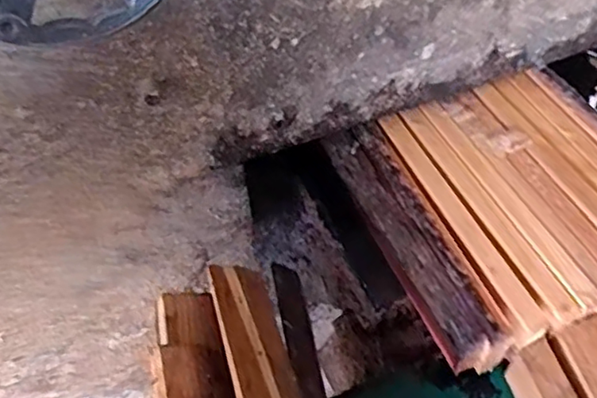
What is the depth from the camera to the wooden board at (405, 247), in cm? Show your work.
Opposite edges: (345, 132), (490, 371)
Real size parallel to the image plane ≈ 27.0 cm
Size in the image = √((490 - 345)² + (371 - 132)²) = 280 px
Focal length ≈ 620 px
Depth = focal length × real size / size in the image = 620 × 27.0 / 280 = 59.8 cm
